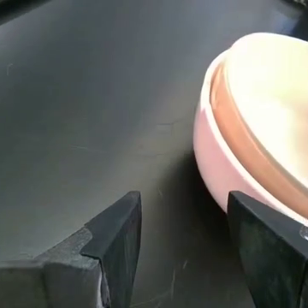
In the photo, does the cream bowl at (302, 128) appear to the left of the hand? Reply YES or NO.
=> NO
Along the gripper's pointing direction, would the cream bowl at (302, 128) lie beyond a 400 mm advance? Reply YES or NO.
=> NO
